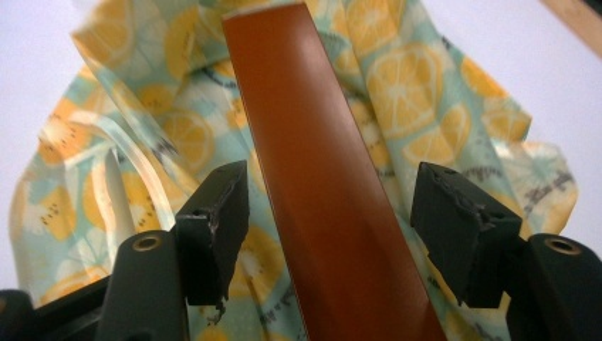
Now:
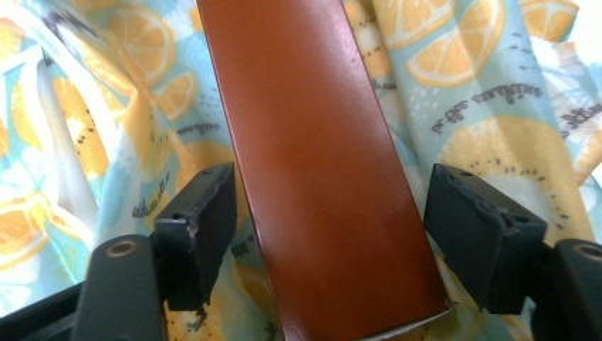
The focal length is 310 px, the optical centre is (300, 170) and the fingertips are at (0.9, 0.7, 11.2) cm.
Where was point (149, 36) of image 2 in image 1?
[193, 133]
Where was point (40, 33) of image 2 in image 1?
[118, 135]
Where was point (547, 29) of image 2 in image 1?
[510, 131]
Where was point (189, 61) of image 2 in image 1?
[225, 154]
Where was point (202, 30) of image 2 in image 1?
[236, 127]
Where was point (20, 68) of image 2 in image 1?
[91, 161]
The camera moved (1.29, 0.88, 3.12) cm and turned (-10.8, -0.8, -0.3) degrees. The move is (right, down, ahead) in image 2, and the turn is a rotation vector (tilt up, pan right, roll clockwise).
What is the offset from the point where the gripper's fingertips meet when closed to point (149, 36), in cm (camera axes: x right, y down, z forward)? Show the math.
Same point in image 1: (193, 133)
Lens distortion: small
With the camera's turn undone = (193, 133) rotated by (10.8, 0.8, 0.3) degrees = (194, 71)
Disparity in x = 194 - 149 = 45 px
Pixels from centre = 194 - 300 = -106 px
Depth = (focal length × move right - pixels from centre × move ahead) / disparity = (310 × 1.29 - (-106) × 3.12) / 45 = (399.9 - (-330.72)) / 45 = 730.62 / 45 = 16.2 cm
Right of the camera = (x - centre x) × depth / focal length = (149 - 300) × 16.2 / 310 = -7.9 cm
Down from the camera = (y - centre y) × depth / focal length = (36 - 170) × 16.2 / 310 = -7.0 cm
Offset = (right, down, depth) - fingertips = (-7.9, -7.0, 16.2) - (0.9, 0.7, 11.2) = (-8.8, -7.7, 5.0) cm
Between the fingers? no
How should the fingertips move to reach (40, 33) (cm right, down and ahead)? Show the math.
Same point in image 1: (118, 135)
Lens distortion: small
With the camera's turn undone = (118, 135) rotated by (10.8, 0.8, 0.3) degrees = (117, 73)
Disparity in x = 117 - 40 = 77 px
Pixels from centre = 117 - 300 = -183 px
Depth = (focal length × move right - pixels from centre × move ahead) / disparity = (310 × 1.29 - (-183) × 3.12) / 77 = (399.9 - (-570.96)) / 77 = 970.86 / 77 = 12.6 cm
Right of the camera = (x - centre x) × depth / focal length = (40 - 300) × 12.6 / 310 = -10.6 cm
Down from the camera = (y - centre y) × depth / focal length = (33 - 170) × 12.6 / 310 = -5.6 cm
Offset = (right, down, depth) - fingertips = (-10.6, -5.6, 12.6) - (0.9, 0.7, 11.2) = (-11.5, -6.3, 1.4) cm
Between the fingers? no
